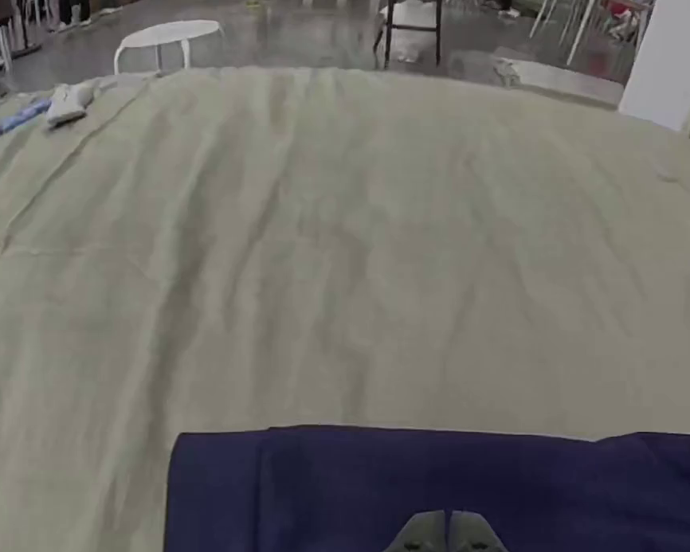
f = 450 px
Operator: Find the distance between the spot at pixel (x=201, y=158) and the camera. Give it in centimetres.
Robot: The camera is 49.3 cm from the spot at pixel (x=201, y=158).
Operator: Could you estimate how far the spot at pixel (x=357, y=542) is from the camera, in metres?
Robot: That's 0.185 m.
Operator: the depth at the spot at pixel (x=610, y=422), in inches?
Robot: I'd estimate 9.7 in.
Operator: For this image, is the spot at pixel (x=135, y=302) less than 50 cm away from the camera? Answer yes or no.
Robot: Yes
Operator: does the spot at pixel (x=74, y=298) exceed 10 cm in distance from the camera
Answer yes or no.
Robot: Yes
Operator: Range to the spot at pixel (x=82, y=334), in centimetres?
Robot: About 29.8 cm.
